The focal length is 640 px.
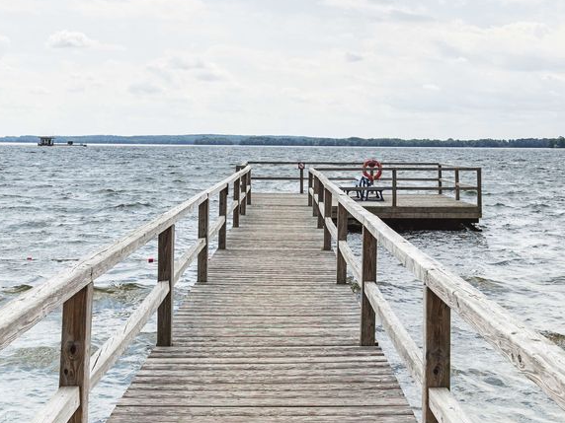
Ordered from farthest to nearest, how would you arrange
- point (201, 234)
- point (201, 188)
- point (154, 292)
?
1. point (201, 188)
2. point (201, 234)
3. point (154, 292)

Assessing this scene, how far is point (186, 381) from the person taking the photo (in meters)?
3.93

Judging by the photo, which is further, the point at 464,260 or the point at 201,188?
the point at 201,188

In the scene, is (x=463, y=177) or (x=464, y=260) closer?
(x=464, y=260)

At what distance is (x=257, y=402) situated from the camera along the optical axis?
11.8 ft

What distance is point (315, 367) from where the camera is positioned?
4.20 m

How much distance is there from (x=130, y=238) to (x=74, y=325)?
1.07m

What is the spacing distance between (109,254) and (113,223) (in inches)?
828

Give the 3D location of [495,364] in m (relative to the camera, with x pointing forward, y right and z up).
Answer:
(7.46, 2.51, -1.80)

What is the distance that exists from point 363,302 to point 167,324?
1451 mm

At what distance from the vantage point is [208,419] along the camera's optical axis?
133 inches

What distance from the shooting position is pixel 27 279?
12462mm

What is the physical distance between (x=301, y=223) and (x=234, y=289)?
18.1 feet

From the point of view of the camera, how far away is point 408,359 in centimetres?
312

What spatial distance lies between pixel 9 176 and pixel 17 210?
101 feet

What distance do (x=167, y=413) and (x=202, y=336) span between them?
4.96 feet

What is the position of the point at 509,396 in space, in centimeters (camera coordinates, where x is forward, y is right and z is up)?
(653, 234, -191)

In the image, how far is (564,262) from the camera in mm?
14895

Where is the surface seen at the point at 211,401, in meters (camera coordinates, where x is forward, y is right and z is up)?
(3.61, -0.40, -1.08)

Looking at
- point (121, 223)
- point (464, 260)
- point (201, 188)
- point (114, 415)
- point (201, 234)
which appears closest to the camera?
point (114, 415)

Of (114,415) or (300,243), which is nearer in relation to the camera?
(114,415)

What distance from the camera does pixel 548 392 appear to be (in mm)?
1495

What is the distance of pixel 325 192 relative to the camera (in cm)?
861
